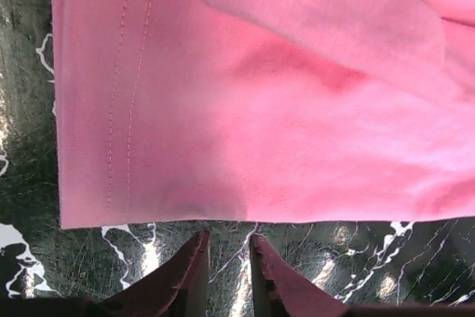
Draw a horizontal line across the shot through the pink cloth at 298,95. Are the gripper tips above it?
no
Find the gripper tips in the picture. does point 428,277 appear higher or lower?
lower
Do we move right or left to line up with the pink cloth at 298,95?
right
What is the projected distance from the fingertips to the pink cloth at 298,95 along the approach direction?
36 millimeters
